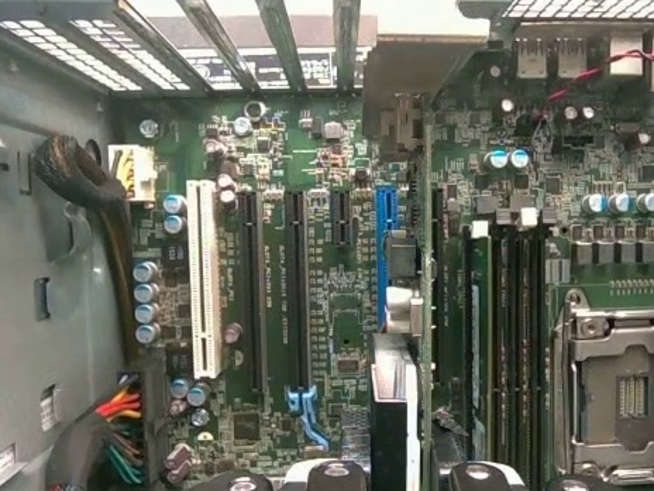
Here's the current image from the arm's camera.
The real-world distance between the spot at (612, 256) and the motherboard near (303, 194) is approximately 14.3 centimeters.
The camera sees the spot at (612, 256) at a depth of 24.4 centimeters.
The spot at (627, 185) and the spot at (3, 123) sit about 25.1 centimeters from each other.
